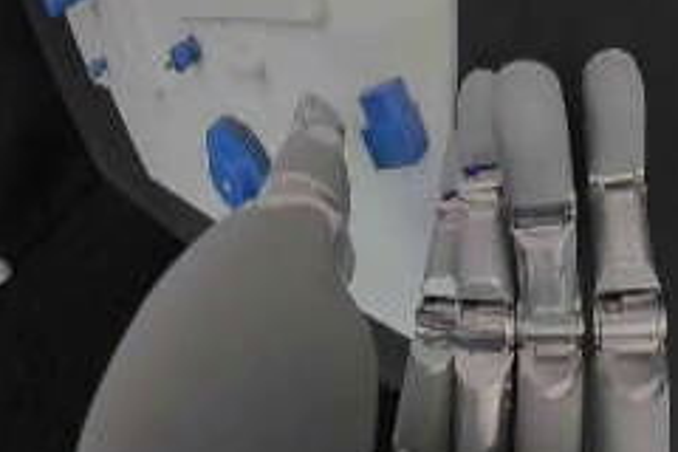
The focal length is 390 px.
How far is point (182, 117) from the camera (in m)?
0.265
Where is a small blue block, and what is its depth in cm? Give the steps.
Position in the image: (391, 117)
Edges: (363, 133), (420, 117)
Size in the image = √((420 − 363)² + (133 − 117)²) = 59 px
Physical size ≈ 2.3 cm
Distance = focal length × physical size ÷ size in the image = 390 × 2.3 ÷ 59 = 15.2 cm
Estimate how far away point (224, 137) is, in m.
0.222
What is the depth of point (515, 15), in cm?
11.7
